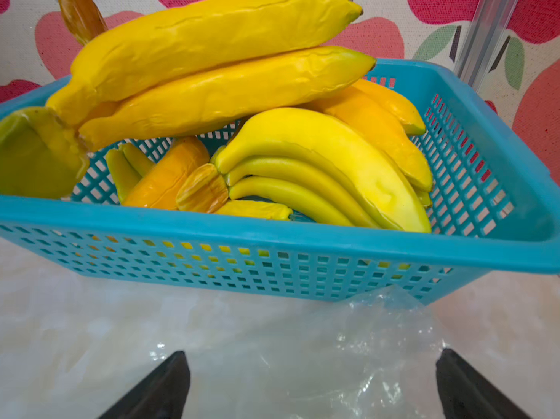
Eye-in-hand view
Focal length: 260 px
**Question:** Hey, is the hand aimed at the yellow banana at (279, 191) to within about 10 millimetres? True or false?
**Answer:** false

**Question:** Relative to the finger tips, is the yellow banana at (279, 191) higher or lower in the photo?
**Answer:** higher

